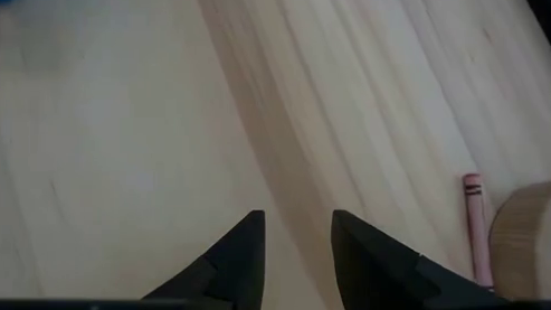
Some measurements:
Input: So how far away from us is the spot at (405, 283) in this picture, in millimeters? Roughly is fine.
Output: Roughly 63 mm
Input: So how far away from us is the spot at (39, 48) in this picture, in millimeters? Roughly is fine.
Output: Roughly 176 mm
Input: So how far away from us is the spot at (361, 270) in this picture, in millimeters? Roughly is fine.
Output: Roughly 81 mm
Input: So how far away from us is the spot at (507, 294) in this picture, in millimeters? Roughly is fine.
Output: Roughly 209 mm
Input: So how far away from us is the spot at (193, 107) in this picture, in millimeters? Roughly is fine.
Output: Roughly 193 mm
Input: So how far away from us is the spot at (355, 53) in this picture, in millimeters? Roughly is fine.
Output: Roughly 238 mm
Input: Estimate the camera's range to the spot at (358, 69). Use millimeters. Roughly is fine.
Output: Roughly 235 mm
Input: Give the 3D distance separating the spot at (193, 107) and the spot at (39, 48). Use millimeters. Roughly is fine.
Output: Roughly 80 mm
